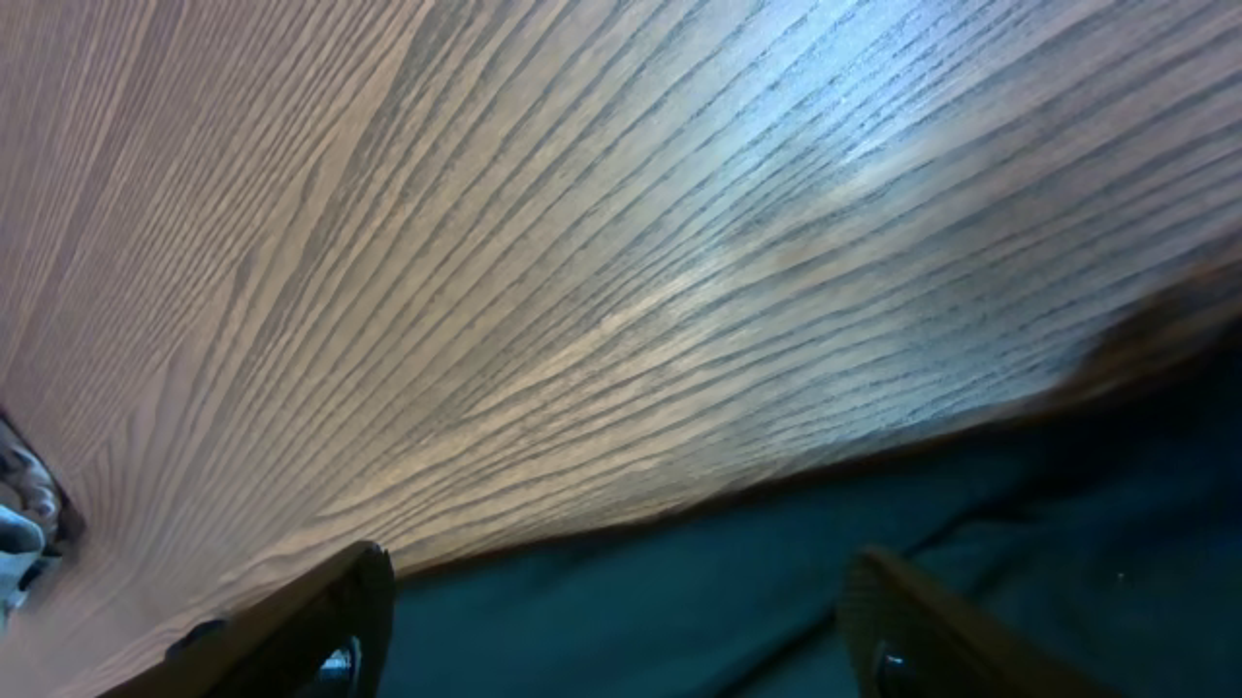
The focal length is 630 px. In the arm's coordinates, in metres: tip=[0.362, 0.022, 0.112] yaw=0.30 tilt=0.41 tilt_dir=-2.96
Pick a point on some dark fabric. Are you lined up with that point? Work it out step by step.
Dark fabric: at (1068, 514)
Where the gripper would land: (771, 326)
Error right in the image ≈ 0.089 m
Error up in the image ≈ -0.041 m
Image right, in the arm's axes = (cos(yaw), sin(yaw)) = (cos(0.30), sin(0.30)) = (0.955, 0.296)
Image up, in the arm's axes = (-sin(yaw), cos(yaw)) = (-0.296, 0.955)
Move = error right × image right + error up × image up = 0.089 × (0.955, 0.296) + (-0.041) × (-0.296, 0.955) = (0.097, -0.013) m
New position = tip + move = (0.362, 0.022) + (0.097, -0.013) = (0.459, 0.009) m
Distance to move = √(0.097² + (-0.013)²) = 0.098 m
Lined up (within 0.02 m)? 0.098 ≥ 0.02, so no
